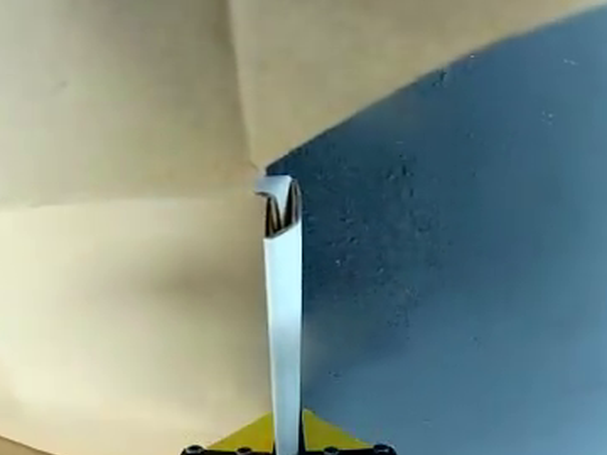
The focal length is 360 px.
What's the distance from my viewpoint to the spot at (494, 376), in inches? The z-distance from the camera to the spot at (494, 376) is 5.4 inches.
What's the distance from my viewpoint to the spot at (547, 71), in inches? The z-distance from the camera to the spot at (547, 71) is 4.2 inches.
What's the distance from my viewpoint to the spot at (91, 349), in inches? The z-distance from the camera to the spot at (91, 349) is 3.9 inches.
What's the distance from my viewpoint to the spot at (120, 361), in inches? The z-distance from the camera to the spot at (120, 361) is 3.9 inches.
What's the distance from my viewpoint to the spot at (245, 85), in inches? The z-distance from the camera to the spot at (245, 85) is 3.7 inches.
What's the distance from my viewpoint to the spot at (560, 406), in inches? The z-distance from the camera to the spot at (560, 406) is 5.6 inches.
